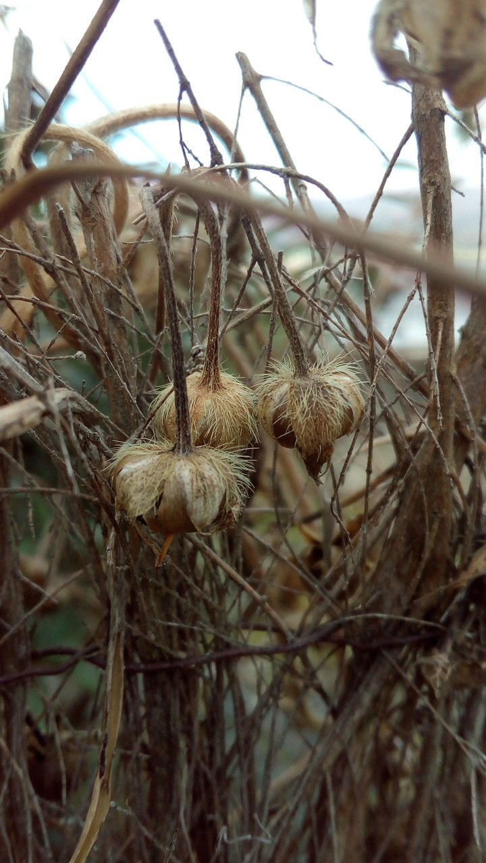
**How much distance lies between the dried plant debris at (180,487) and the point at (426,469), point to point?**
2.6in

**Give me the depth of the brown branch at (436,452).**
7.1in

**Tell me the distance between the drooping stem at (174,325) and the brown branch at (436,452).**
2.7in

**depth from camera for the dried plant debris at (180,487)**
5.1in

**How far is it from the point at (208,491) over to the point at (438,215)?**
2.6in

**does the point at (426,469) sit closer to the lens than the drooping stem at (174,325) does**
No

